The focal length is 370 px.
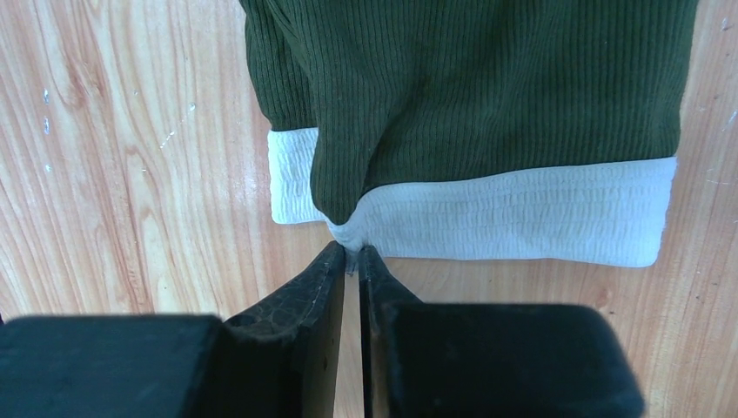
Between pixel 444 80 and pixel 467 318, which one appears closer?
pixel 467 318

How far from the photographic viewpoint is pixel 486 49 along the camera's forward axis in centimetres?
12.0

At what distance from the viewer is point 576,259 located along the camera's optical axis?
14.2 centimetres

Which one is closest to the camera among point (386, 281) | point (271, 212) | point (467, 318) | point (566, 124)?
point (467, 318)

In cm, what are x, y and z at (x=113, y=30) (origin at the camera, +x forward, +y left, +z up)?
(12.9, 8.8, 6.2)

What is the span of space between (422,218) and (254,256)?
0.070 m

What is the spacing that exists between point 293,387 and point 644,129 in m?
0.131

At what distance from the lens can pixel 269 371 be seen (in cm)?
5.1

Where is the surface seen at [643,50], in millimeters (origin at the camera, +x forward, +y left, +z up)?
(114, -86, 48)

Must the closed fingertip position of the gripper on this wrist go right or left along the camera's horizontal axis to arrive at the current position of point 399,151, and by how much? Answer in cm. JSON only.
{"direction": "right", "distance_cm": 1.8}

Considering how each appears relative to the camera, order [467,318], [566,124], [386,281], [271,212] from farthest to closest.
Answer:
[271,212] > [566,124] > [386,281] > [467,318]

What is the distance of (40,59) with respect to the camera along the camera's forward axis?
13.2 centimetres

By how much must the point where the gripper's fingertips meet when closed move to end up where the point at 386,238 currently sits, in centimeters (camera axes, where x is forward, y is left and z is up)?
(-0.2, -1.4, 0.6)

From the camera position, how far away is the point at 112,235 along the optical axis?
0.151 metres

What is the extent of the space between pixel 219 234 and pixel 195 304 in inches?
1.39

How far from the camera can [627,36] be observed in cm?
11.3

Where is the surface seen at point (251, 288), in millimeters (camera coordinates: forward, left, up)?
(158, 48, -35)

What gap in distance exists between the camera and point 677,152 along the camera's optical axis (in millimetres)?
139

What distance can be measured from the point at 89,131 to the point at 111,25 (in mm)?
39

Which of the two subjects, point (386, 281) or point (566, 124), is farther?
point (566, 124)

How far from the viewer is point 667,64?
0.115 metres

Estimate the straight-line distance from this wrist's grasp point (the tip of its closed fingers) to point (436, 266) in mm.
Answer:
36

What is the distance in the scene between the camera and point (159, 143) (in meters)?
0.140

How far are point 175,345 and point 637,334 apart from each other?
0.193 metres

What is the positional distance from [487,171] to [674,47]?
66 millimetres

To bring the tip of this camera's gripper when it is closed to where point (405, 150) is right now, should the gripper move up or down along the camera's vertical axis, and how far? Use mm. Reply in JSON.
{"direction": "up", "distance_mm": 38}

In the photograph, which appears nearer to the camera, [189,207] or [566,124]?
[566,124]
